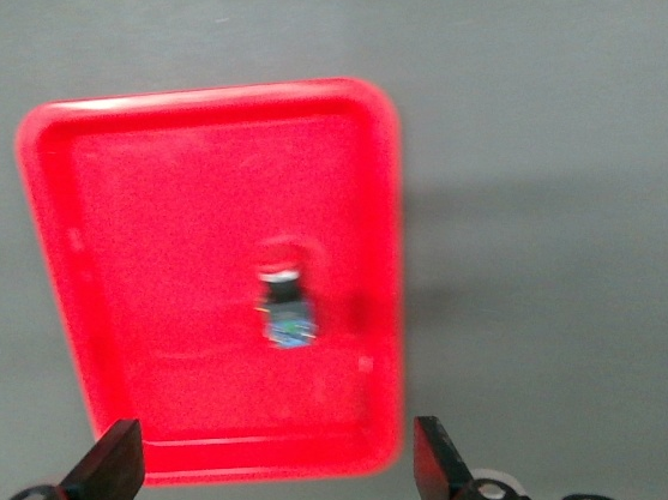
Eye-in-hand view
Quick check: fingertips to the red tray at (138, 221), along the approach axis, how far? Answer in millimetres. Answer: 209 millimetres
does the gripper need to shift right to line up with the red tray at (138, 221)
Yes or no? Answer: No
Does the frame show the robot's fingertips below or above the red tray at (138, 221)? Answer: Below
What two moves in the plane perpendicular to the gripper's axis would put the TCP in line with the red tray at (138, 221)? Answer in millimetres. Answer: 125 millimetres to the left and 85 millimetres up
